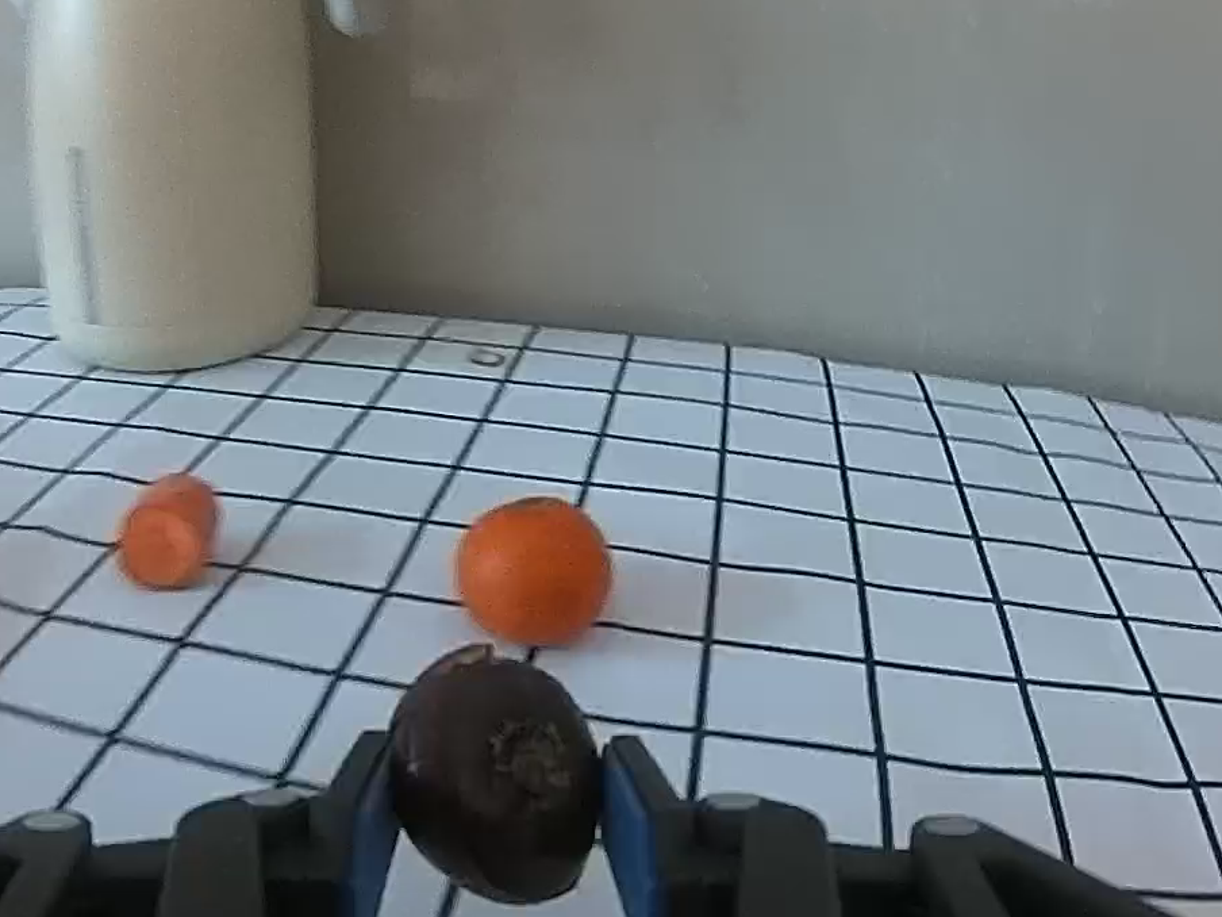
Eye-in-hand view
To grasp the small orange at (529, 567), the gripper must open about 4.2 cm.
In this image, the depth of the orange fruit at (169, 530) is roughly 29.3 cm.
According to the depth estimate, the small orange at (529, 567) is 26.8 cm from the camera.
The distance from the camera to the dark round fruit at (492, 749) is 13.2 cm.
